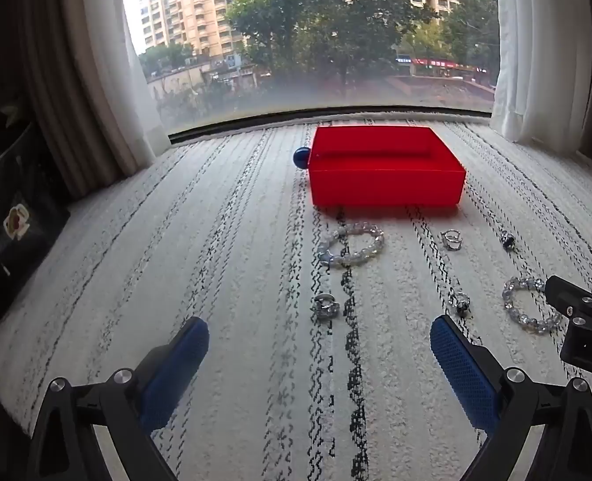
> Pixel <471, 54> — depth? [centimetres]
Somewhere near 49.1 cm.
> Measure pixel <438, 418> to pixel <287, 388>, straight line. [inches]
Just about 4.5 in.
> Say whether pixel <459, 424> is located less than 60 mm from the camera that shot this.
no
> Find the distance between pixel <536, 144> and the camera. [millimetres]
468 mm.
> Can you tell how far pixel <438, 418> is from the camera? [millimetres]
141 mm or so.
